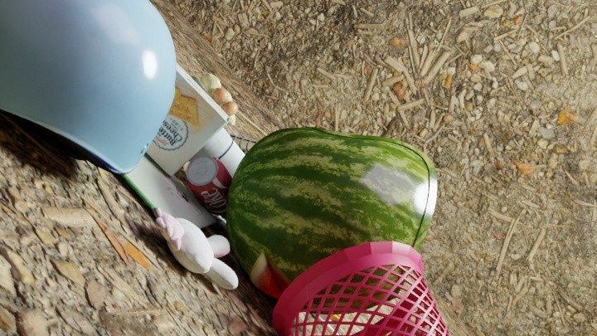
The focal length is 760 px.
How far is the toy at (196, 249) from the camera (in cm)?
79.9
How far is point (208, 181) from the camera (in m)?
0.98
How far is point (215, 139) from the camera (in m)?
1.12
